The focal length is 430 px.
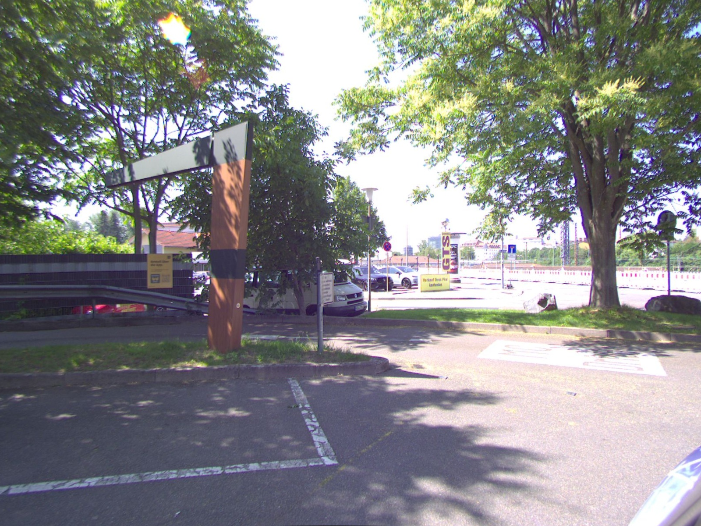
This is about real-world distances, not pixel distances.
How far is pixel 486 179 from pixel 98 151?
477 inches

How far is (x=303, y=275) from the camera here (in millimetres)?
10822

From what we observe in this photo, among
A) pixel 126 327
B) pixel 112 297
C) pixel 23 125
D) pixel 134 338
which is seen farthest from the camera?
pixel 112 297

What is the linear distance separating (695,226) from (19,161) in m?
16.3

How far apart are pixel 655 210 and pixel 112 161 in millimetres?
14224

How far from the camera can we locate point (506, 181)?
1400cm

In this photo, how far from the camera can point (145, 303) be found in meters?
10.3

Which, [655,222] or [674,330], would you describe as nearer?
[674,330]

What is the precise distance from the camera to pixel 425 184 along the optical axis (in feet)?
48.7

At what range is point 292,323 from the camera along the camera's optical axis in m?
10.3

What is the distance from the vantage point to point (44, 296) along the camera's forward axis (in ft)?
30.9

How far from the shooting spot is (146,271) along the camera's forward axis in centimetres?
1070

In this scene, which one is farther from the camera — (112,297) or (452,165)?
(452,165)

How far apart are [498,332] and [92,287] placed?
9.10 meters

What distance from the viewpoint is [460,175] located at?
14.7 meters

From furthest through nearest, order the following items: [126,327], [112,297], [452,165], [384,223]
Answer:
1. [384,223]
2. [452,165]
3. [112,297]
4. [126,327]

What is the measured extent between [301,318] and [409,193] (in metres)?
6.29

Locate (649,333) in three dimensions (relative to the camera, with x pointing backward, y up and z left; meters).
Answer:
(-8.46, -1.27, -5.65)

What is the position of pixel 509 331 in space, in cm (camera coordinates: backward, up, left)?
(-925, -137, -332)

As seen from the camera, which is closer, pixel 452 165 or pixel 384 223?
pixel 452 165

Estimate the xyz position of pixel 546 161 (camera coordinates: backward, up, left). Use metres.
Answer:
(-11.87, 2.63, -5.26)

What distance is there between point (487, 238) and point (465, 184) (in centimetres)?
191

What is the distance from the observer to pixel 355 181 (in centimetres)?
7977
